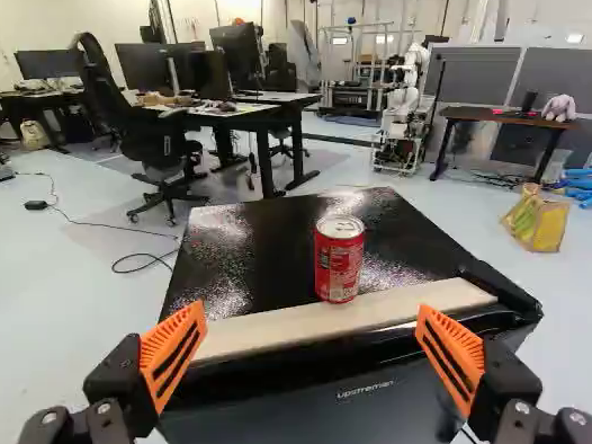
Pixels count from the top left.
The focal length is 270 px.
Can I get the width of the yellow bag at (x=548, y=227)?
around 0.4 meters
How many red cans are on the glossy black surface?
Just one.
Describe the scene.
A red can stands on a glossy black surface with a pale strip along its near edge, between two orange gripper fingers. Behind it is a bright room with a light floor, desks with monitors, and a black office chair. A white robot arm and a dark table with a pinkish plush toy on it are farther back.
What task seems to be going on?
The gripper seems to be about to pick up the red can, or to have just let go of it.
